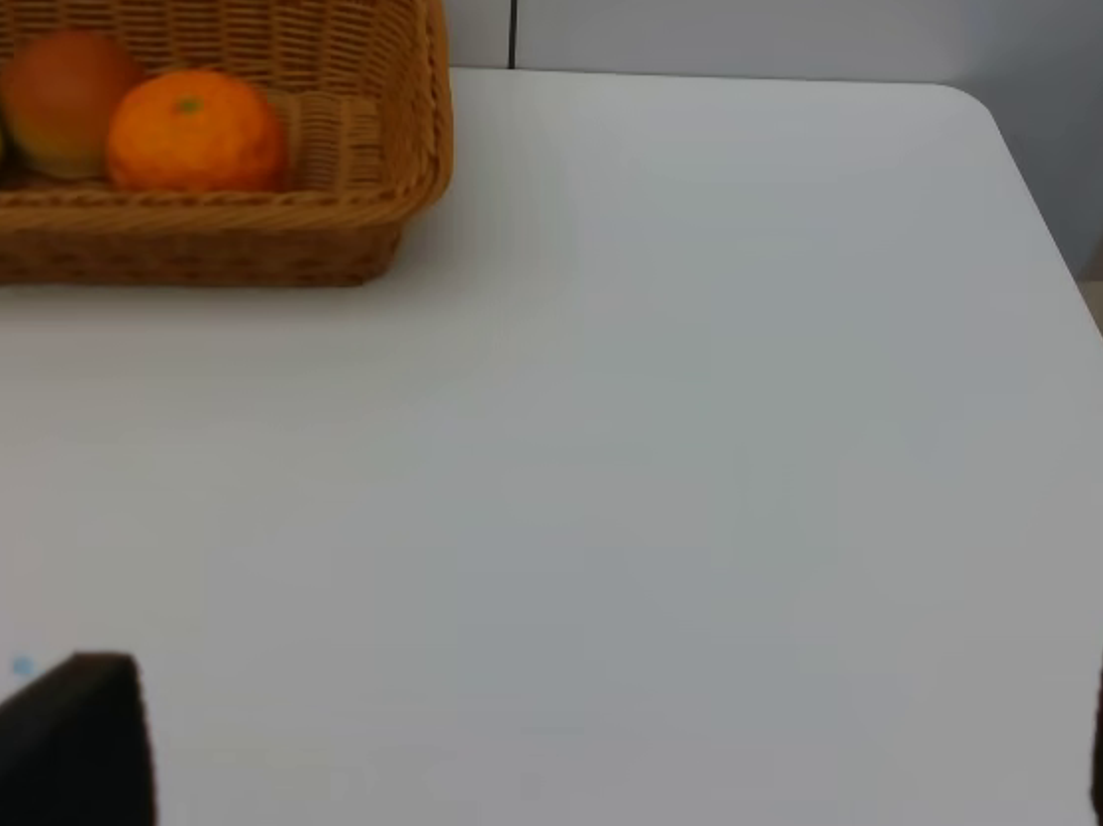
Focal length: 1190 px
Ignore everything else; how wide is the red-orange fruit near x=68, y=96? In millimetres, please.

About 55 millimetres across.

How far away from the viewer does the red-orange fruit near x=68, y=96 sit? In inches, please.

Around 20.5 inches.

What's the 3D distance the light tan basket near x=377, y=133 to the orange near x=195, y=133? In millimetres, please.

My estimate is 117 millimetres.

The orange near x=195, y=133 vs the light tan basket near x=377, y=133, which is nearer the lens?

Should be the orange.

